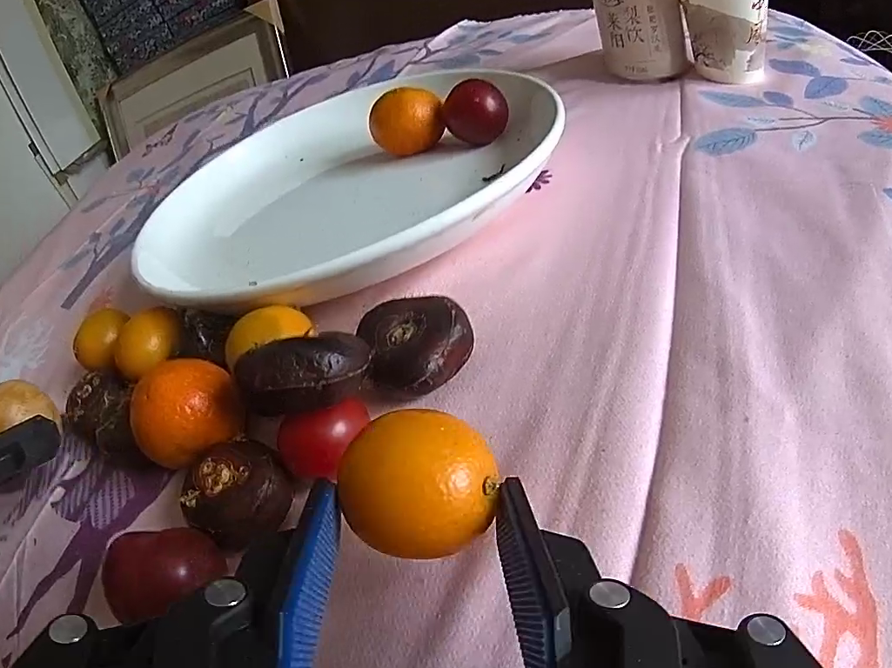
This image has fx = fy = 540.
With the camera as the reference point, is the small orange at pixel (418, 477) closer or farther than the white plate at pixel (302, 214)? closer
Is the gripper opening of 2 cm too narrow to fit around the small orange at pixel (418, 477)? yes
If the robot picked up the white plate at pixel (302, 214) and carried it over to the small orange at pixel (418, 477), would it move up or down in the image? down
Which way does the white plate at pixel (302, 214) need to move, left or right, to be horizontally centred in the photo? right
